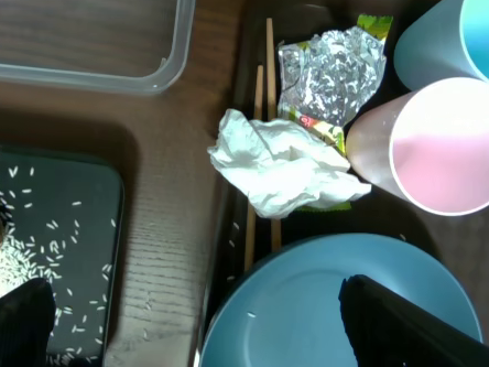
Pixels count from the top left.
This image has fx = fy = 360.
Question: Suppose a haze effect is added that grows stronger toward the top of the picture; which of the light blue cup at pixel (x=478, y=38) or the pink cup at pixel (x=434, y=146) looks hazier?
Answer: The light blue cup.

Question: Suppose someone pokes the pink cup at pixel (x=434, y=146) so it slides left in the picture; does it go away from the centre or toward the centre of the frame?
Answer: Toward the centre.

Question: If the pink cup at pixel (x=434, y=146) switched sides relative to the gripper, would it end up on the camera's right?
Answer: No.

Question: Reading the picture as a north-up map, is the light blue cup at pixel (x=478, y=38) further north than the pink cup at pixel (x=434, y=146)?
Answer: Yes.

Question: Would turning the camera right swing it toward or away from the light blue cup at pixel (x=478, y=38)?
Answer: Toward.

